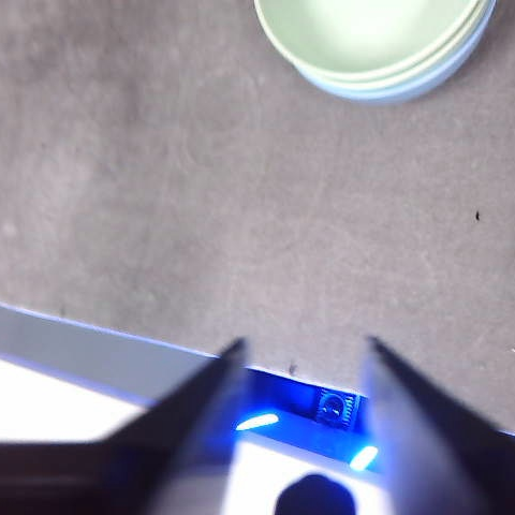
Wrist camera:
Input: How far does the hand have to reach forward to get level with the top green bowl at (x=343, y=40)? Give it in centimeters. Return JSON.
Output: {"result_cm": 27.3}
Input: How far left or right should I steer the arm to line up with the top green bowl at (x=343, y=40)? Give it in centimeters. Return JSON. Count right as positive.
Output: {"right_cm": 2.5}
